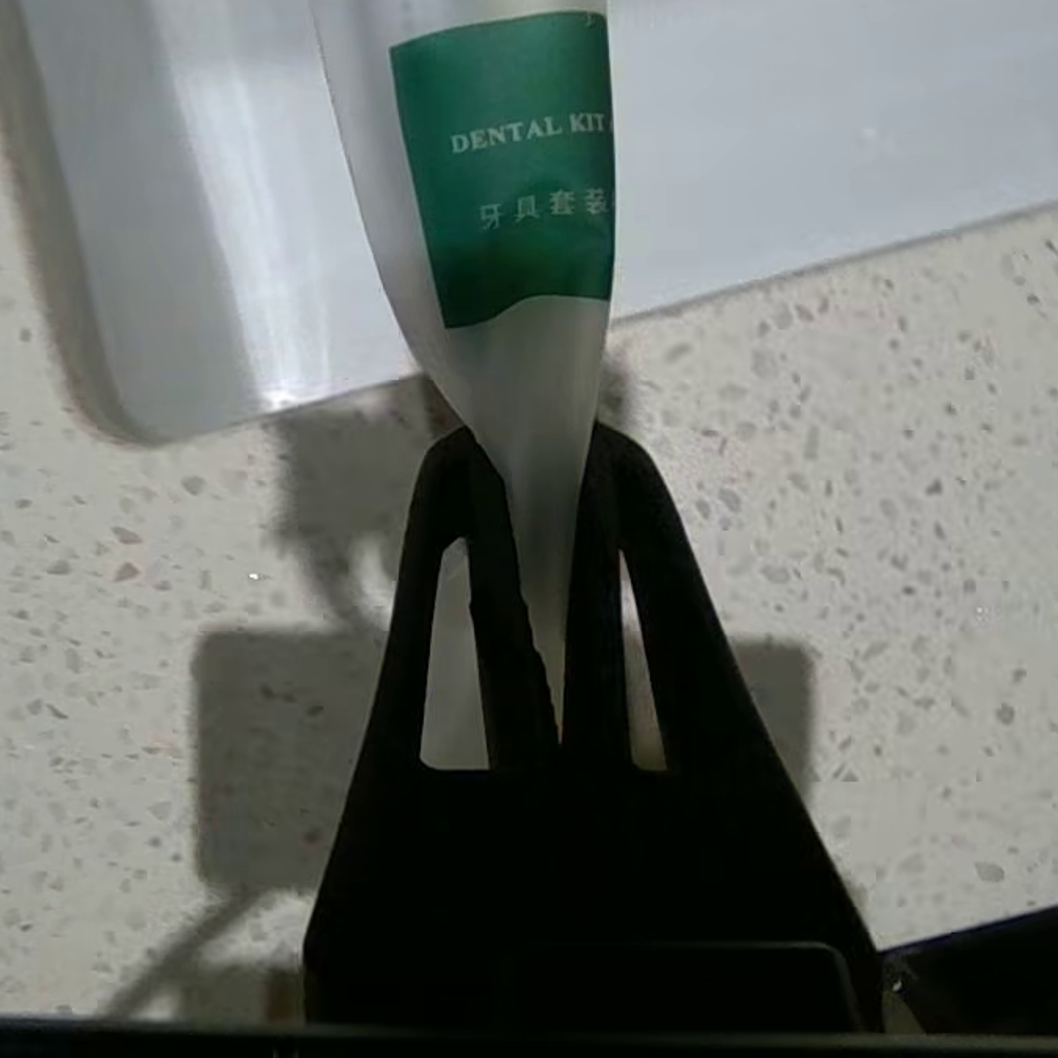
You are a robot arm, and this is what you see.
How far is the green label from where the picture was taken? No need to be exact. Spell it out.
Four inches
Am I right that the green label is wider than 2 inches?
No
